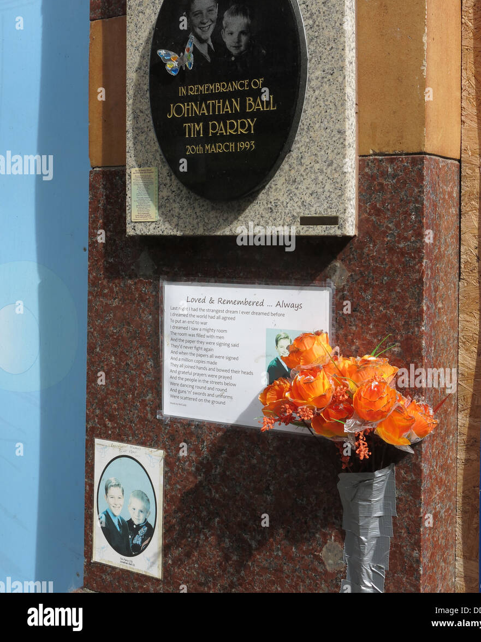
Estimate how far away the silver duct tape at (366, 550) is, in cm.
292.4
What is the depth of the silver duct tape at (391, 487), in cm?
292.2
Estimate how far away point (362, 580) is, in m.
2.92
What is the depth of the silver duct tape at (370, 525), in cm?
289.6
